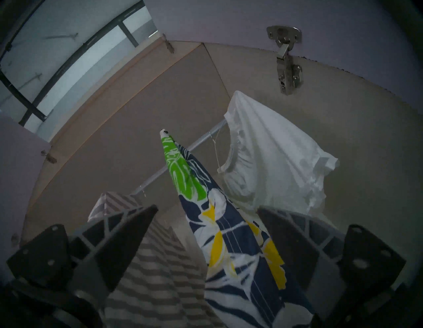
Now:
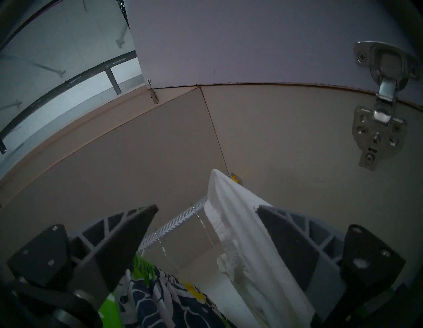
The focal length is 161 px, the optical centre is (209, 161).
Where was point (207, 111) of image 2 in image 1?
[211, 60]
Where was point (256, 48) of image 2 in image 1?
[228, 25]
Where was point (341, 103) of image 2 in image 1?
[270, 58]
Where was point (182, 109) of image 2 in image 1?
[192, 62]
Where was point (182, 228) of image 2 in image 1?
[203, 148]
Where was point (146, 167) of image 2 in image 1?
[173, 106]
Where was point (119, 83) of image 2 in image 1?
[132, 33]
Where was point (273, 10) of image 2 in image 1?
[230, 5]
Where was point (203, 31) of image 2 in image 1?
[198, 9]
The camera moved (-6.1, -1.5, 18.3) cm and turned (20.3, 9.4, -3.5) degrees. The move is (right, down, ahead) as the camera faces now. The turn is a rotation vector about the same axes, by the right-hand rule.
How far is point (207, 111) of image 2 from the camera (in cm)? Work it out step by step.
In image 1: (211, 60)
Lens distortion: too large to triangulate
Depth ≈ 37.1 cm
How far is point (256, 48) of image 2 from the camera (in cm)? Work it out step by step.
In image 1: (228, 25)
Lens distortion: too large to triangulate
Depth ≈ 18.1 cm
